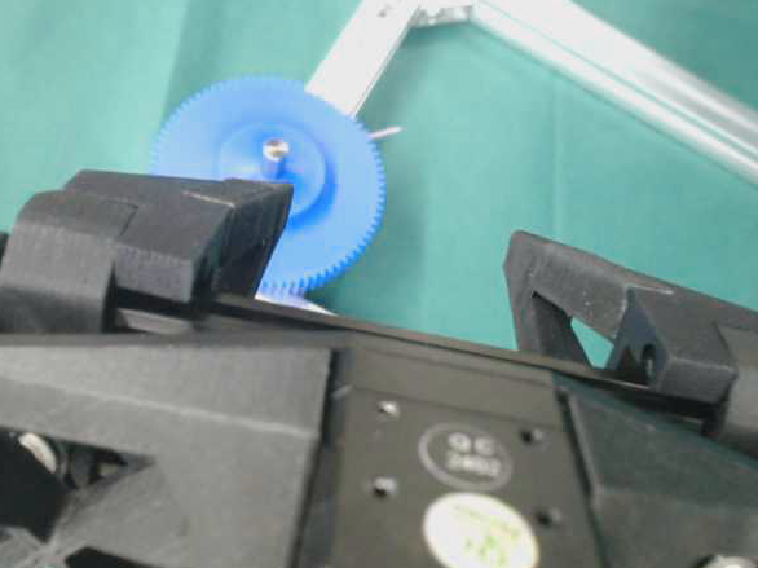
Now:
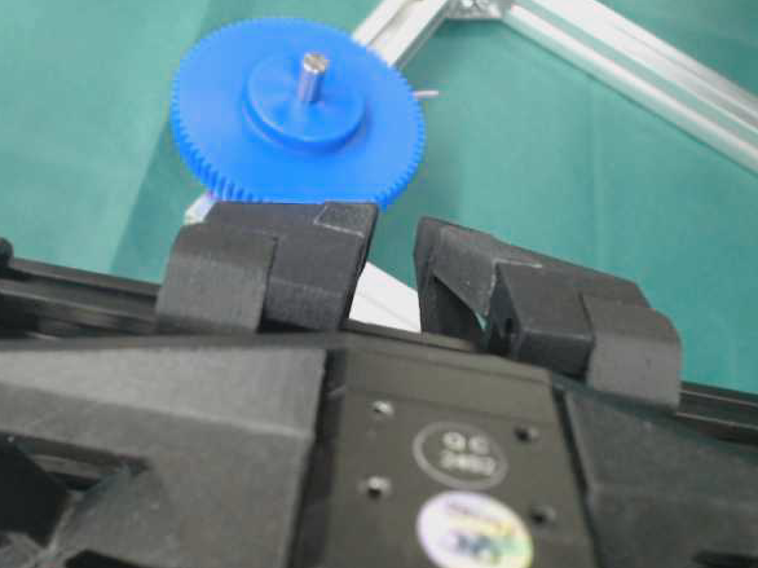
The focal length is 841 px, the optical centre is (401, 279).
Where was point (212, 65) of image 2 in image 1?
[185, 144]
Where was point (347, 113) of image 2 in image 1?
[314, 181]
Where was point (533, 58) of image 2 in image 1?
[498, 59]
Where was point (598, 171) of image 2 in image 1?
[560, 179]
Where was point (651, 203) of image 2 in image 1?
[611, 207]
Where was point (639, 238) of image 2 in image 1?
[599, 246]
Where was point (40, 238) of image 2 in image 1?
hidden
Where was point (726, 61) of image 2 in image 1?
[692, 35]
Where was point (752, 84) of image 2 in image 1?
[717, 59]
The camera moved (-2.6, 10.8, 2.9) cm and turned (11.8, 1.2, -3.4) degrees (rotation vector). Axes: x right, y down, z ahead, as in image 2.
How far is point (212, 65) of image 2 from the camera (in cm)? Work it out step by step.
In image 1: (185, 144)
Lens distortion: small
Corrected for the turn = (185, 144) rotated by (-11.8, -1.2, 3.4) degrees = (172, 305)
Parallax in y = 305 - 65 = 240 px
Pixels from centre = 305 - 279 = 26 px
Depth = (focal length * move down - pixels from centre * move ahead) / parallax = (841 * 10.8 - 26 * 2.9) / 240 = (9082.8 - 75.4) / 240 = 9007.4 / 240 = 37.5 cm
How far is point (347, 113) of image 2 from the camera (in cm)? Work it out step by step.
In image 1: (314, 181)
Lens distortion: small
Corrected for the turn = (314, 181) rotated by (-11.8, -1.2, 3.4) degrees = (297, 349)
Parallax in y = 349 - 113 = 236 px
Pixels from centre = 349 - 279 = 70 px
Depth = (focal length * move down - pixels from centre * move ahead) / parallax = (841 * 10.8 - 70 * 2.9) / 236 = (9082.8 - 203) / 236 = 8879.8 / 236 = 37.6 cm
